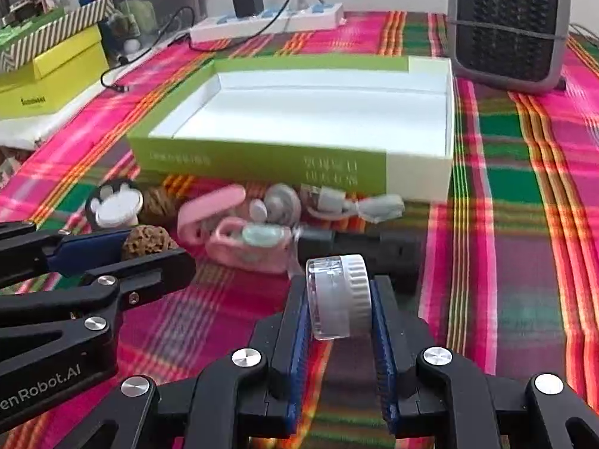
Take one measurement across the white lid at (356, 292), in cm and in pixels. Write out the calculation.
True size ≈ 2.5 cm
Edges: (352, 255), (362, 335)
Apparent size = sqrt((362 - 352)^2 + (335 - 255)^2) = 81 px
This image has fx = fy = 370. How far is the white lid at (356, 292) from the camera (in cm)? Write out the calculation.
Distance = focal length * true size / apparent size = 370 * 2.5 / 81 = 11.4 cm
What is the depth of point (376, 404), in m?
0.135
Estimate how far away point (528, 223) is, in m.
0.198
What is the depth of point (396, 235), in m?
0.201
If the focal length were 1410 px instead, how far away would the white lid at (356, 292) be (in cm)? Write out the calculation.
Distance = focal length * true size / apparent size = 1410 * 2.5 / 81 = 43.5 cm
